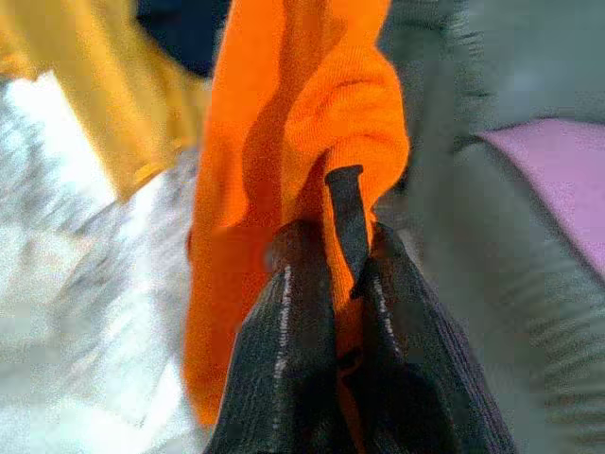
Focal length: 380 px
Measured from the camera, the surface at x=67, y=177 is 43.2 inches away.
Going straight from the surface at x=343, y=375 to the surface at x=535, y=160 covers 23.1 inches.
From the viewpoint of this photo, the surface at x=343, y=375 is 2.7 inches away.
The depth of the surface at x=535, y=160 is 21.4 inches.
